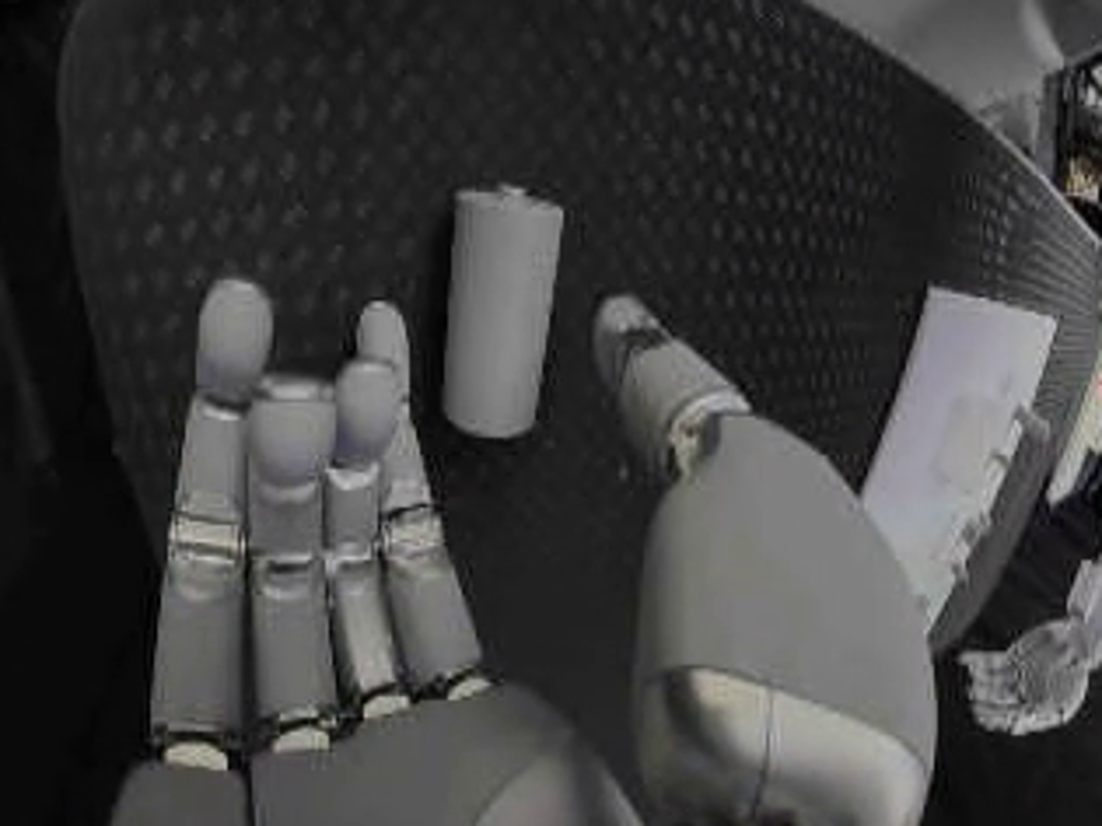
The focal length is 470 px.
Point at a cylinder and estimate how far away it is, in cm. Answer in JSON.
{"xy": [505, 243], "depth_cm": 12.6}
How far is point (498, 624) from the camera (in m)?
0.227
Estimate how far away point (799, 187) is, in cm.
17.0
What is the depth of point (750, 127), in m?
0.155
